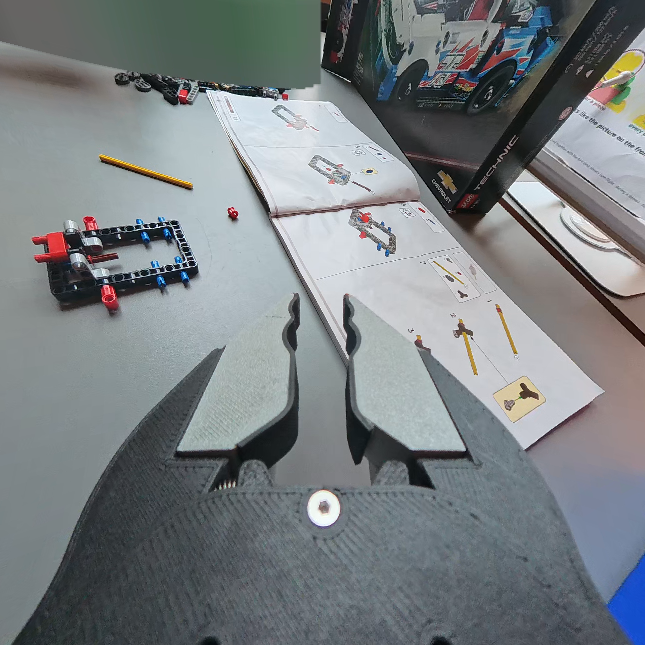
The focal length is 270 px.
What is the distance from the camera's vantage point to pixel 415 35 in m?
0.359

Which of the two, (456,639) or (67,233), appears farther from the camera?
(67,233)

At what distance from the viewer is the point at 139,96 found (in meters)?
0.332

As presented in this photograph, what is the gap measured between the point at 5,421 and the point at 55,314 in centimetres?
6.6

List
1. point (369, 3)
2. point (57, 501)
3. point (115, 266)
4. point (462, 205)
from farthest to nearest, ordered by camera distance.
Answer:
point (369, 3) > point (462, 205) > point (115, 266) > point (57, 501)

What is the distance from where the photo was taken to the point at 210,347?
18.5cm

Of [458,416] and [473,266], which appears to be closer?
[458,416]

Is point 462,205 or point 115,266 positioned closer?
point 115,266

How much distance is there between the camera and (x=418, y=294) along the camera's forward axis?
24.9 cm

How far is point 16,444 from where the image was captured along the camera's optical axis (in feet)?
0.448

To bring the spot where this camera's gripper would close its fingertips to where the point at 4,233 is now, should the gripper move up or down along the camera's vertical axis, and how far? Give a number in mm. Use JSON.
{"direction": "up", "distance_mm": 51}

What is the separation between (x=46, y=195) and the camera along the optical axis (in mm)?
223

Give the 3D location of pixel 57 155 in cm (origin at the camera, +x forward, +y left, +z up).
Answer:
(25.0, 24.4, 15.4)

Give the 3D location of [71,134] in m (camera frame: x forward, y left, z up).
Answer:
(0.269, 0.249, 0.187)

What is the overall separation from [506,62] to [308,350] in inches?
13.12

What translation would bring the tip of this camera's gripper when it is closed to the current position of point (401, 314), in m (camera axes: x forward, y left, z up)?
(0.079, -0.068, -0.007)

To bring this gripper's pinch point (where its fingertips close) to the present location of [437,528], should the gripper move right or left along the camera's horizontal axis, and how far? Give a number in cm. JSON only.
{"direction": "right", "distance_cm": 2.1}

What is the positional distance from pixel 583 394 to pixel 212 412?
0.291 meters

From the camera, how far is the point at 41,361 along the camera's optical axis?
0.521 feet

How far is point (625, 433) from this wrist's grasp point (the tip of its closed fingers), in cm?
27.7

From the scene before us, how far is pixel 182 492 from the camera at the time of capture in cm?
5.6

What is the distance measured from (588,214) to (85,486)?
0.481m

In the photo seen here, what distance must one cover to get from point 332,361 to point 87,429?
0.147 metres

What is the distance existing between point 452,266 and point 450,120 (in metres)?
0.191

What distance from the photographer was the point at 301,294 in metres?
0.227

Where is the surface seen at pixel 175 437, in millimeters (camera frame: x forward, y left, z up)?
(66, 36, -28)

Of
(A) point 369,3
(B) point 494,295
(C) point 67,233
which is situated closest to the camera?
(C) point 67,233
